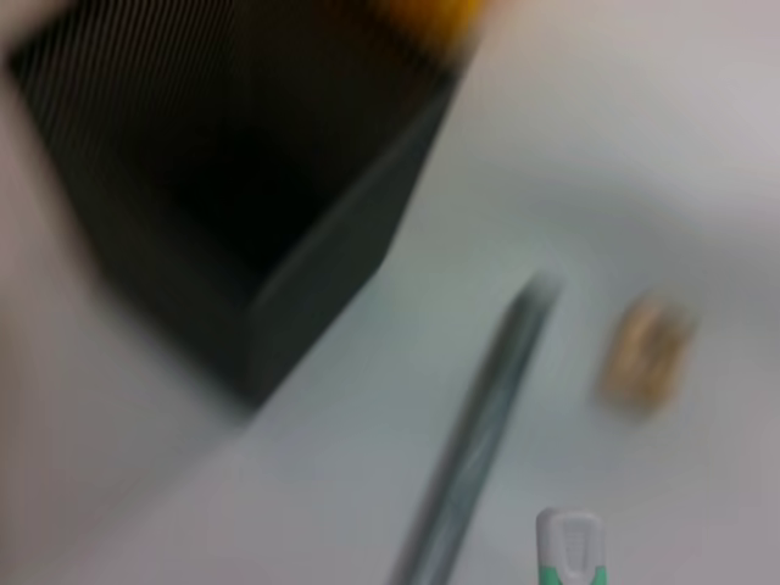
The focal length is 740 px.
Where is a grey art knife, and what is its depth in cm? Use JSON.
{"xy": [478, 427], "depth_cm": 24.2}
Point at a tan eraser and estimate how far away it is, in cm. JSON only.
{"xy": [644, 355], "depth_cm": 26.2}
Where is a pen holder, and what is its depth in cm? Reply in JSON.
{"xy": [245, 182], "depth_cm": 26.2}
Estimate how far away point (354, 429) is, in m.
0.245
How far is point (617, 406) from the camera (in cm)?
26.0
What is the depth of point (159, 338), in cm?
24.1
